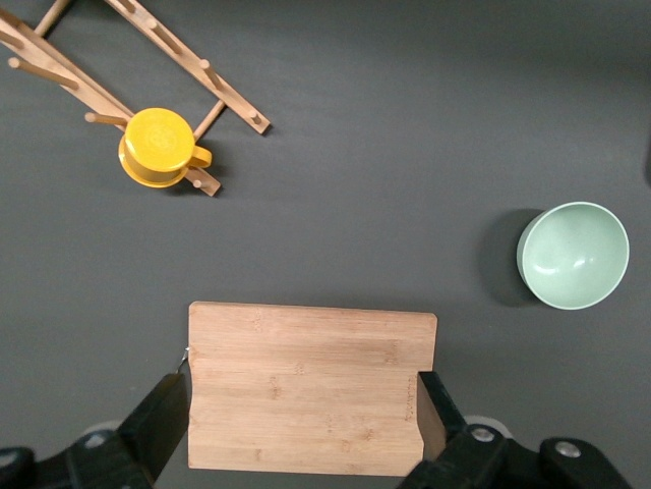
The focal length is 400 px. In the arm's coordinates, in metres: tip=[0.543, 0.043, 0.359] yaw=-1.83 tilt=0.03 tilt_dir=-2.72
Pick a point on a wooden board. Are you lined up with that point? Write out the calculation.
Wooden board: pixel (303, 389)
Going straight down, the gripper lands at: (316, 265)
Gap right in the picture ~ -0.021 m
Gap up in the picture ~ -0.169 m
Picture right, in the arm's axes = (cos(yaw), sin(yaw)) = (cos(-1.83), sin(-1.83)) = (-0.256, -0.967)
Picture up, in the arm's axes = (-sin(yaw), cos(yaw)) = (0.967, -0.256)
Move = gap right * picture right + gap up * picture up = -0.021 * (-0.256, -0.967) + (-0.169) * (0.967, -0.256) = (-0.158, 0.064) m
Target = tip + move = (0.543, 0.043) + (-0.158, 0.064) = (0.385, 0.107) m
Length of the move = sqrt((-0.158)**2 + 0.064**2) = 0.170 m
Lined up (within 0.02 m)? 0.170 >= 0.02, so no
